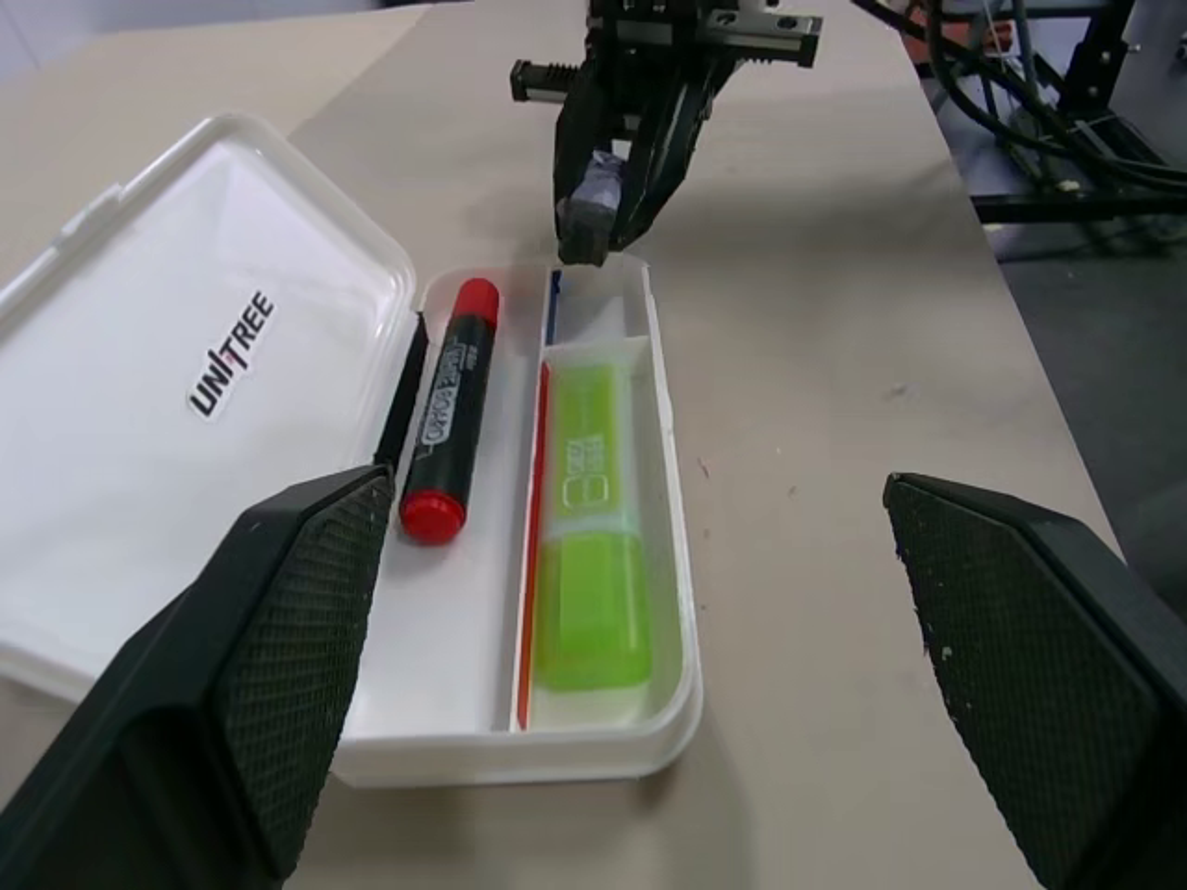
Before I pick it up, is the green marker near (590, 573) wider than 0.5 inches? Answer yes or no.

Yes.

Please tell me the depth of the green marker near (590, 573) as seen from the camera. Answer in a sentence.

Looking through the camera, the green marker near (590, 573) is about 7 inches away.

